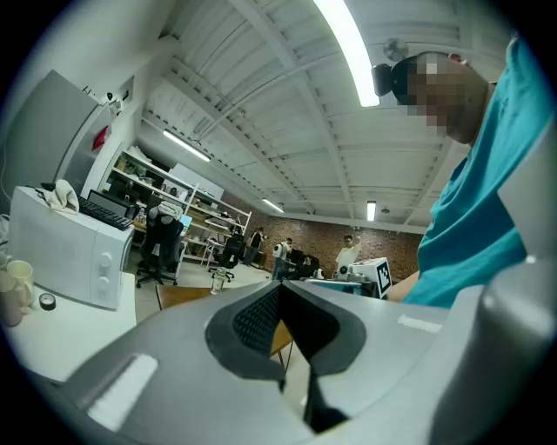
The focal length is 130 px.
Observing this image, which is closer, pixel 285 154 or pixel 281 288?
pixel 281 288

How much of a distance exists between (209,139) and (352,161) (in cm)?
326.3

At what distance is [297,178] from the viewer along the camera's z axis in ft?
11.239

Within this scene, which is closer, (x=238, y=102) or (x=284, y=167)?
(x=238, y=102)

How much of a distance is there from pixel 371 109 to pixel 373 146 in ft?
2.324

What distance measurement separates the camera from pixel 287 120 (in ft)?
6.415

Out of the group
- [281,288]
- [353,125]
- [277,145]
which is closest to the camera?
[281,288]

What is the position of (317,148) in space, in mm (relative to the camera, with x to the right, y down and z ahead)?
(660, -1315, 2342)

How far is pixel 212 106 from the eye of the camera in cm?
183.5

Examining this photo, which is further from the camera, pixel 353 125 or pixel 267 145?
pixel 267 145

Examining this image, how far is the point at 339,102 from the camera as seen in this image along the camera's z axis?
145.1 centimetres

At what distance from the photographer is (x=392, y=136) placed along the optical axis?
60.92 inches

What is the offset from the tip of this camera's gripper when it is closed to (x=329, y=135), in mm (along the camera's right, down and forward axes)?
(738, -1359, 1754)

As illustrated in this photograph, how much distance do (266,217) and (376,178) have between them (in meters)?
4.408

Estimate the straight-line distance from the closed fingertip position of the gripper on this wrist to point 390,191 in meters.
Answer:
3.655

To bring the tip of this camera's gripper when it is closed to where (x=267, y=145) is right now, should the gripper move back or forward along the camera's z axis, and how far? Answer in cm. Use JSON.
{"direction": "forward", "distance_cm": 253.1}

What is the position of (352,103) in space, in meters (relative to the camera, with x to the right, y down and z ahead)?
(0.984, -1.587, 1.388)

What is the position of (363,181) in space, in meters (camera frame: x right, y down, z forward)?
(1.862, -0.810, 2.733)

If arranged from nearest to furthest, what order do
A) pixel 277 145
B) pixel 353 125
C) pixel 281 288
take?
pixel 281 288 → pixel 353 125 → pixel 277 145

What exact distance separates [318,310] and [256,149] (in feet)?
10.547

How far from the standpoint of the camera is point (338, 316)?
5.4 centimetres

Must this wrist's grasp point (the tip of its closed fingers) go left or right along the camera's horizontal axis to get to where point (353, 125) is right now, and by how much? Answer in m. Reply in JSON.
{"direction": "right", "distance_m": 1.116}

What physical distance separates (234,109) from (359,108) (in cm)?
201.7

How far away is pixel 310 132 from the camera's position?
2063mm

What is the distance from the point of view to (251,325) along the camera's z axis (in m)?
0.064

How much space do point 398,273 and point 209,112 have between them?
6275 mm

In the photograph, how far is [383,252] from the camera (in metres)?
3.595
